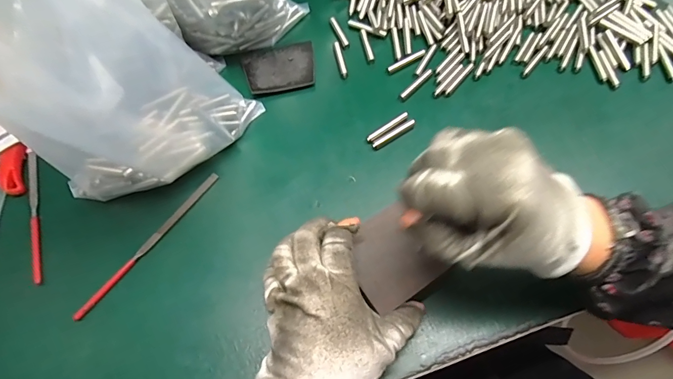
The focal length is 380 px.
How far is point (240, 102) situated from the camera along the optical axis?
0.38 meters

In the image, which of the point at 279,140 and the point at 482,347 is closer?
the point at 482,347

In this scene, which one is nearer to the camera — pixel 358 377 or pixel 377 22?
pixel 358 377

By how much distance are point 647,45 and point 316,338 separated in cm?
45.3

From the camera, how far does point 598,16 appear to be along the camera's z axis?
413 millimetres

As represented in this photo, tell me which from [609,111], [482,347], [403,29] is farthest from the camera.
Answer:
[403,29]

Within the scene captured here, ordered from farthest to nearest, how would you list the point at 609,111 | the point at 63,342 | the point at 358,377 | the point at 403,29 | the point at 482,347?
the point at 403,29 > the point at 609,111 > the point at 63,342 > the point at 482,347 > the point at 358,377

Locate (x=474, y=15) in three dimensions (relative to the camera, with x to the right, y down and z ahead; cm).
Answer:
(15.5, -19.5, 41.8)

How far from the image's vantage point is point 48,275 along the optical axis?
331 mm

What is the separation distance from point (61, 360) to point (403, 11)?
46.6 centimetres

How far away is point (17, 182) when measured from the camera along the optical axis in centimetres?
36.9

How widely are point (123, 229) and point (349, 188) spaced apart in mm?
208

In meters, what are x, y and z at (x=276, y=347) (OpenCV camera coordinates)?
(-0.040, 0.105, 0.252)

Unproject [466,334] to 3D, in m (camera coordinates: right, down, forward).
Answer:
(0.098, 0.109, 0.278)

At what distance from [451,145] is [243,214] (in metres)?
0.21

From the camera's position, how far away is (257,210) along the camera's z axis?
13.59 inches

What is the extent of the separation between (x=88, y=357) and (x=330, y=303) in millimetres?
198

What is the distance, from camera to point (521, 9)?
427mm

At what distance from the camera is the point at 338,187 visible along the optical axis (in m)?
0.35

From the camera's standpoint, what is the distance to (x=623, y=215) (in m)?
0.21

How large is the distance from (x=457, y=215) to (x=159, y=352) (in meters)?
0.25

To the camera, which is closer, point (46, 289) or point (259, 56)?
point (46, 289)

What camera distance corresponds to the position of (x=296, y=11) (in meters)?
0.45
